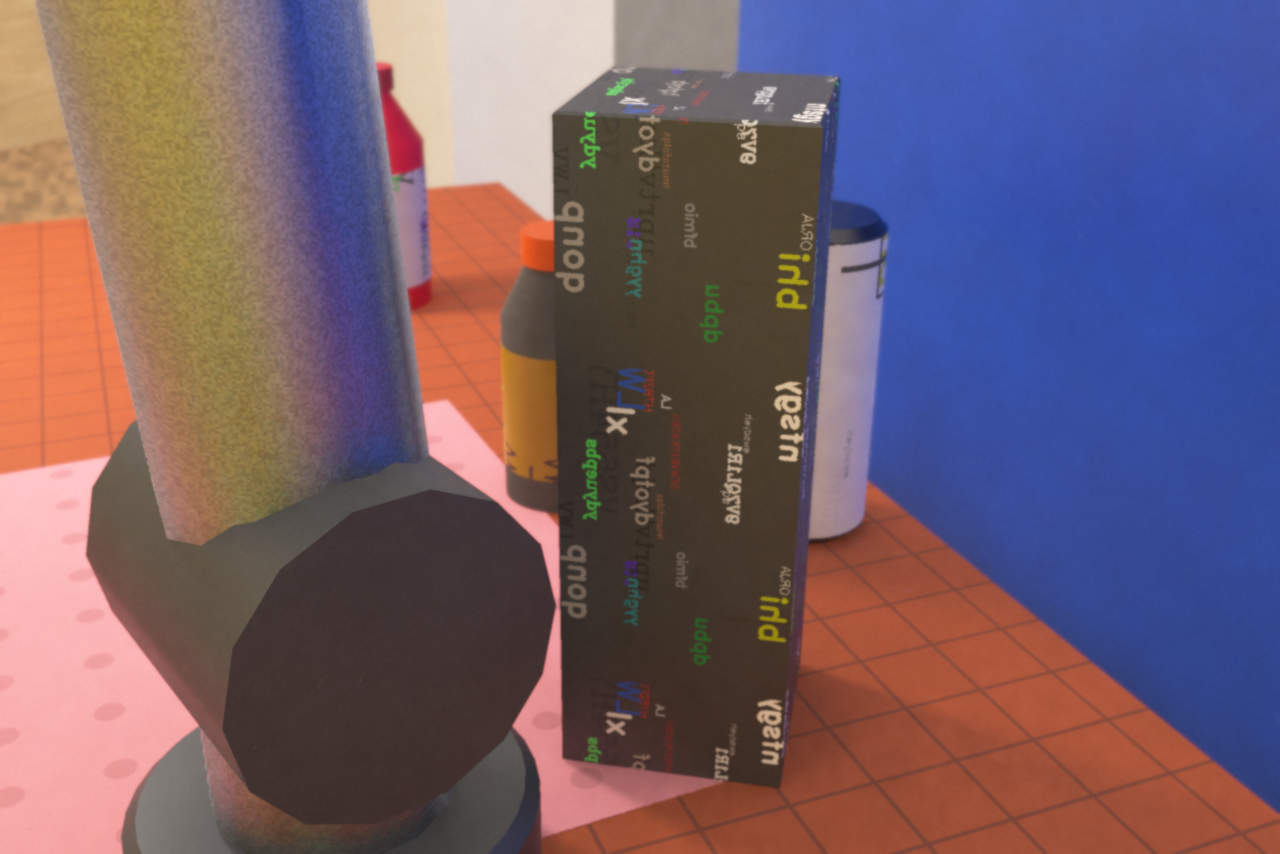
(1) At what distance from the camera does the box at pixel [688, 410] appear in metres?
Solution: 0.376 metres
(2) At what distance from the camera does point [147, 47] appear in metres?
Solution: 0.251 metres
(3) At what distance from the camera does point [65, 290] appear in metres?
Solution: 0.851 metres
